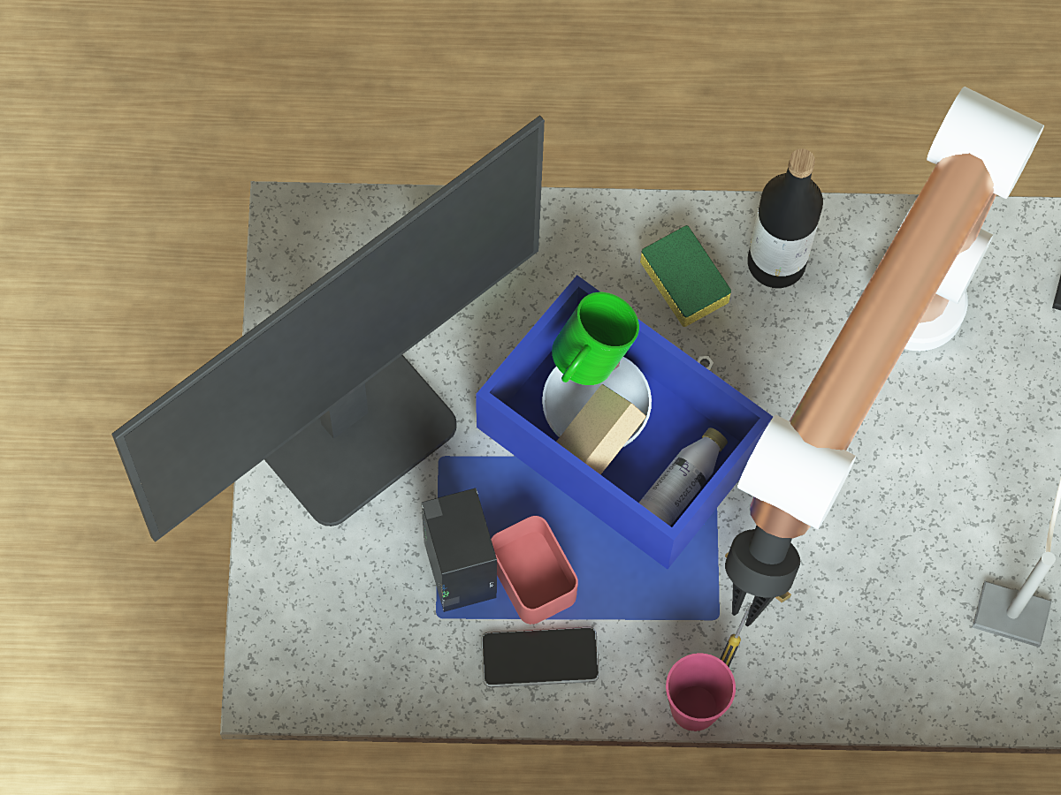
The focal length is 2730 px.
| point x=841, y=346 distance to camera | 3.1 meters. |
| range to the monitor located at x=341, y=359 | 3.2 meters. |
| closer one (point x=194, y=22, the box located at x=460, y=549) | The box located at x=460, y=549. |
